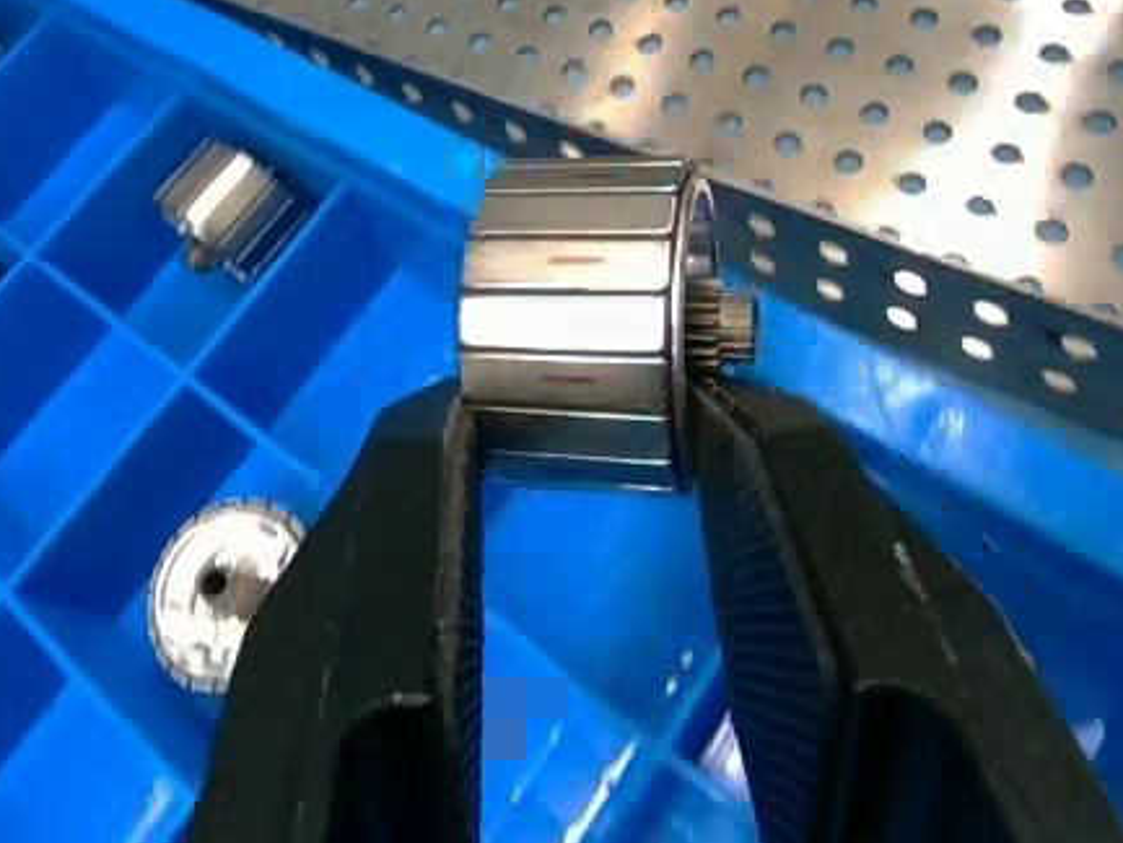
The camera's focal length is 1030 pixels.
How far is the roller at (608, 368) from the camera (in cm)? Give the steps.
True size ≈ 3.2 cm
Edges: (608, 159), (608, 483)
Size in the image = 483 - 159 = 324 px
Depth = focal length * true size / size in the image = 1030 * 3.2 / 324 = 10.2 cm
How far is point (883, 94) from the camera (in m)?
0.27
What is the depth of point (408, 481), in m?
0.08
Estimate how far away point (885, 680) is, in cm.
6.2
